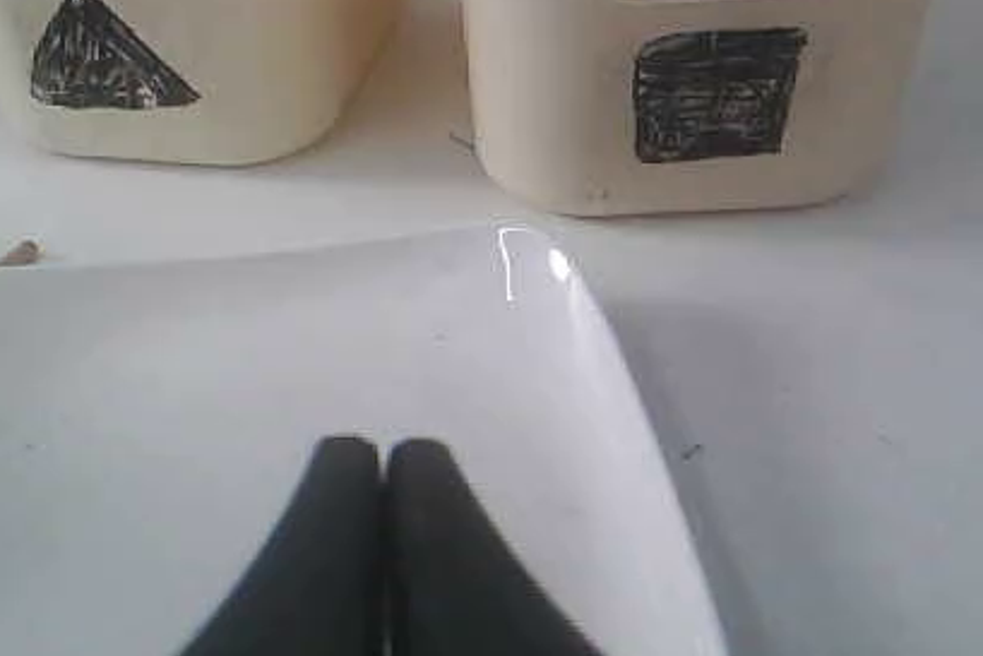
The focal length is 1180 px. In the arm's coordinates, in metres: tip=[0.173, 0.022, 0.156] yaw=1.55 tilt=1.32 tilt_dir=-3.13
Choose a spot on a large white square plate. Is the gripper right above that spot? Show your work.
Large white square plate: at (207, 445)
Where the gripper would land: below the picture
Gap right in the picture ≈ -0.058 m
Gap up in the picture ≈ 0.151 m
Picture right, in the arm's axes = (cos(yaw), sin(yaw)) = (cos(1.55), sin(1.55)) = (0.021, 1.000)
Picture up, in the arm's axes = (-sin(yaw), cos(yaw)) = (-1.000, 0.021)
Move = gap right · picture right + gap up · picture up = -0.058 · (0.021, 1.000) + 0.151 · (-1.000, 0.021) = (-0.152, -0.055) m
Target = tip + move = (0.173, 0.022) + (-0.152, -0.055) = (0.021, -0.033) m
Length of the move = √((-0.152)² + (-0.055)²) = 0.162 m
Lined up (within 0.02 m)? 0.162 ≥ 0.02, so no
